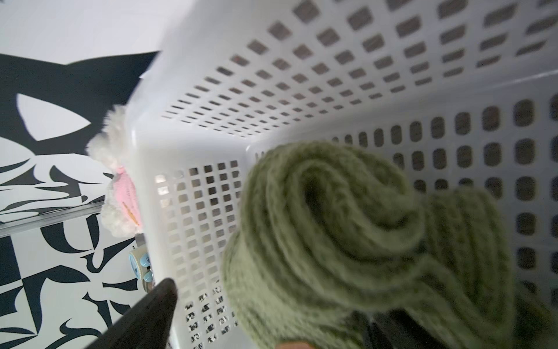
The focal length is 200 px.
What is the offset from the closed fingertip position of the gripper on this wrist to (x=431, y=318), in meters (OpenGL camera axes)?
(0.065, -0.004, 0.015)

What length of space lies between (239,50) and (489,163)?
0.421 feet

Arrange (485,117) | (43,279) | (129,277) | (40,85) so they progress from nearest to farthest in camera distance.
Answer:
1. (485,117)
2. (40,85)
3. (43,279)
4. (129,277)

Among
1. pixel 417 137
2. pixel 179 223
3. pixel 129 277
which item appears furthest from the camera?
pixel 129 277

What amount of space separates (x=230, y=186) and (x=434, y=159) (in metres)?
0.162

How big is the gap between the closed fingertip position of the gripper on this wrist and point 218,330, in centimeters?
14.1

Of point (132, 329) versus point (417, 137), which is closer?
point (132, 329)

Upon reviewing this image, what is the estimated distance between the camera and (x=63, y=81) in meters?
0.203

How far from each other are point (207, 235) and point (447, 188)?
0.604 ft

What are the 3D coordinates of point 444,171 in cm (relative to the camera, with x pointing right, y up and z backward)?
(9.6, 0.2, -10.8)

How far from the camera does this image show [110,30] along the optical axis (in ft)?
0.550

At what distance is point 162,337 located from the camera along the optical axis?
0.280ft

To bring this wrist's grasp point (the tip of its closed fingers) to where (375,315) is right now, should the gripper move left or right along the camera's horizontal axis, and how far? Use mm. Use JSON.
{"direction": "right", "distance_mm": 44}

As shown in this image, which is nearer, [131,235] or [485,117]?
[485,117]

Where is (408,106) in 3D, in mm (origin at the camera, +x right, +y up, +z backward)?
(78, 37, -111)

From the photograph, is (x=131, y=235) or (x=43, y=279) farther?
(x=43, y=279)

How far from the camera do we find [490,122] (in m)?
0.092

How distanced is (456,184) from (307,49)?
0.105m

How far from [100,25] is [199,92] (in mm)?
133

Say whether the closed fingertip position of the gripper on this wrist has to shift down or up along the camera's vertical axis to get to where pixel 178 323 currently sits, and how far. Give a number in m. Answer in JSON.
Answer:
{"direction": "down", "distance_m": 0.071}

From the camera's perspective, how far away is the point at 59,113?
248 mm

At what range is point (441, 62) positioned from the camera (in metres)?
0.084

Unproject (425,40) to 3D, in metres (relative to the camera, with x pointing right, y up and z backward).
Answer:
(0.056, 0.045, -0.071)

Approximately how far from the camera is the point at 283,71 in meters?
0.091

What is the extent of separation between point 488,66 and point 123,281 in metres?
1.002

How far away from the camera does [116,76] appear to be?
22.1 centimetres

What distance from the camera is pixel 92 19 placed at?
0.155 meters
